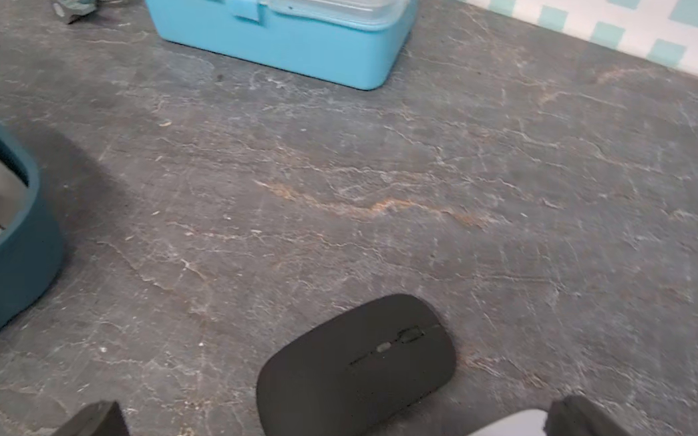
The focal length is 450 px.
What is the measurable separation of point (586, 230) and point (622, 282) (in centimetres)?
4.1

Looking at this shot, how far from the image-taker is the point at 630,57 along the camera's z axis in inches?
17.93

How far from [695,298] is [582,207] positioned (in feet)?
0.28

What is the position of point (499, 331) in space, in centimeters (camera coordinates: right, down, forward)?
(9.1, 6.3, 28.2)

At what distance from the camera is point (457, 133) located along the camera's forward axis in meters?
0.39

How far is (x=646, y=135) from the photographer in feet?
1.27

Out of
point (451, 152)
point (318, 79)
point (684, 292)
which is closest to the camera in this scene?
point (684, 292)

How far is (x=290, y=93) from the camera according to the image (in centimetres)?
41.0

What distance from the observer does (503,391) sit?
261 millimetres

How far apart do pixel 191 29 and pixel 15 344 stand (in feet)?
0.96

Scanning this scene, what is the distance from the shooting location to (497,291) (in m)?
0.30

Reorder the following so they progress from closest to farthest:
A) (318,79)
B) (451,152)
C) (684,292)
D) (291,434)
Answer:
(291,434)
(684,292)
(451,152)
(318,79)

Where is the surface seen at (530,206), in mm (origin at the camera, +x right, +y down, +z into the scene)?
(135, -9, 340)

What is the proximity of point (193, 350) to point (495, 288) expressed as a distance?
192mm

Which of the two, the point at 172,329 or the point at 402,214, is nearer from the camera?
the point at 172,329

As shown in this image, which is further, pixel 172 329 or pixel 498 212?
pixel 498 212

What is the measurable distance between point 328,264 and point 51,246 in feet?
0.57

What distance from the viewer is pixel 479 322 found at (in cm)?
28.5

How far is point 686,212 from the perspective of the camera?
341 millimetres

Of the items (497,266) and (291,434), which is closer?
(291,434)

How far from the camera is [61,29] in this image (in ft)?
1.53

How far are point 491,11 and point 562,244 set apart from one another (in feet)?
0.98

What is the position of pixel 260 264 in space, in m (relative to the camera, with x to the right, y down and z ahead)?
(-0.060, 0.028, 0.304)
